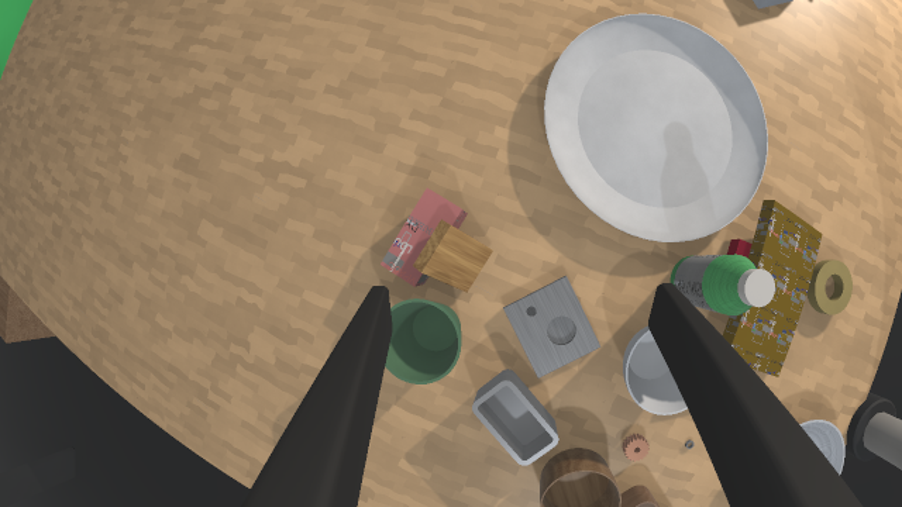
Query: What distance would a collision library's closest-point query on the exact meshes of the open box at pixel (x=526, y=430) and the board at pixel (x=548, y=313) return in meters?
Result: around 0.017 m
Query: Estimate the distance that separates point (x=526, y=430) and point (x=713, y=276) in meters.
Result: around 0.260 m
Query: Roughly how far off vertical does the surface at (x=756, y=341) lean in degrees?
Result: around 72°
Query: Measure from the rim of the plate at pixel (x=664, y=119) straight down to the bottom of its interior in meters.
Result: around 0.021 m
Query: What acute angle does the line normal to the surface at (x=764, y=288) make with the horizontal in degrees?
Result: around 90°
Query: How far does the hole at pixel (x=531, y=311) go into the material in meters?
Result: around 0.010 m
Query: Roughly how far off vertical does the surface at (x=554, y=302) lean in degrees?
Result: around 90°
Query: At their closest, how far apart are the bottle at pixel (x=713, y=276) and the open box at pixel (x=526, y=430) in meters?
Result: around 0.190 m
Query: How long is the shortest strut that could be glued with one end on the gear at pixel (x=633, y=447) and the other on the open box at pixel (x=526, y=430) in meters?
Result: around 0.083 m
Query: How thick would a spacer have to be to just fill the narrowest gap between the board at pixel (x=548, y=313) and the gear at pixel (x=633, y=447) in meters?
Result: around 0.115 m
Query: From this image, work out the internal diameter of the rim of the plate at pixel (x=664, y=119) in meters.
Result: around 0.262 m
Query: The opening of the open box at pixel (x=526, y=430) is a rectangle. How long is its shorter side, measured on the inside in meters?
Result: around 0.040 m
